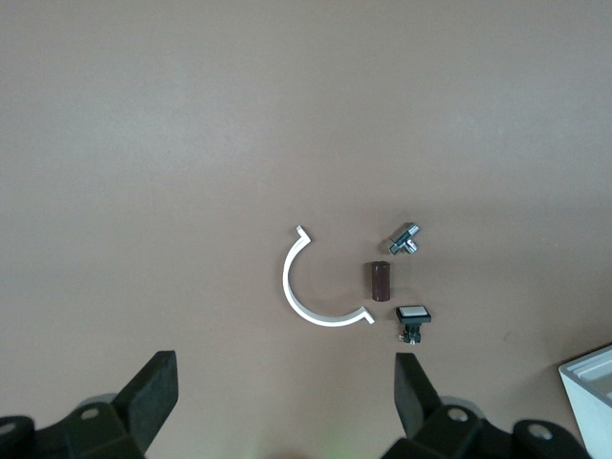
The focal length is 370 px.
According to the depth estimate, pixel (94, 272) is 23.8 in from the camera.
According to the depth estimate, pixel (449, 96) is 22.5 in from the camera.
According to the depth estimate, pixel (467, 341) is 25.4 in from the camera.
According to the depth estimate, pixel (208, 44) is 21.6 in from the camera.
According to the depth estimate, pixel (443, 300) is 24.8 in from the camera.
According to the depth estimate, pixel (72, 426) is 3.9 in from the camera.
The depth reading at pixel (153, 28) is 21.3 in.
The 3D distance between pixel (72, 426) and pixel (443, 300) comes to 24.0 in.
